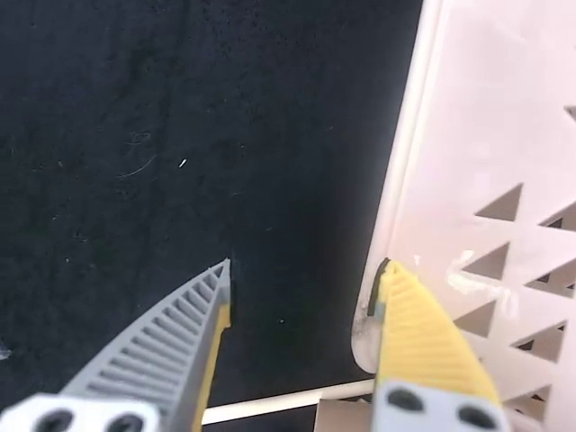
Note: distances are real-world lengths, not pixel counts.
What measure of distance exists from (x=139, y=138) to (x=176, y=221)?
0.038m

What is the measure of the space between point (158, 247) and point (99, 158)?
4.4cm

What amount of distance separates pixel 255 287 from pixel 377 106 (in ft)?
0.309

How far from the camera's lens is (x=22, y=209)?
0.170 meters

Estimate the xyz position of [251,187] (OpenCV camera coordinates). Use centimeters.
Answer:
(-1.6, -1.3, 17.4)

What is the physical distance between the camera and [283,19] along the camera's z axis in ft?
0.567

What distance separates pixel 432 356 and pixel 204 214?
0.112 m

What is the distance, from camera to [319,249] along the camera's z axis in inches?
6.92

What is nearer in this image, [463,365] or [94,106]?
[463,365]

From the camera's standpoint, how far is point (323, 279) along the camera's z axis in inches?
6.93

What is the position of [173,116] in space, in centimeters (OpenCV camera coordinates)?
(-4.9, -4.3, 17.2)

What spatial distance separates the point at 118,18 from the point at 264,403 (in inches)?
6.84

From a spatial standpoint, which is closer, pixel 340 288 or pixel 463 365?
pixel 463 365

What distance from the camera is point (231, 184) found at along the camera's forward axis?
0.570 ft

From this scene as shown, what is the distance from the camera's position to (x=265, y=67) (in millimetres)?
173

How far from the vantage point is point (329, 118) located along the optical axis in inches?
6.89

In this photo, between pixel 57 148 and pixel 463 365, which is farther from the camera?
pixel 57 148

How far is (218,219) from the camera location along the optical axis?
174mm

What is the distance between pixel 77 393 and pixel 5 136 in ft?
0.452

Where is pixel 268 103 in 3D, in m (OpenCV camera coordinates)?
(-0.009, -0.048, 0.174)

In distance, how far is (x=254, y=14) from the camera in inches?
6.79
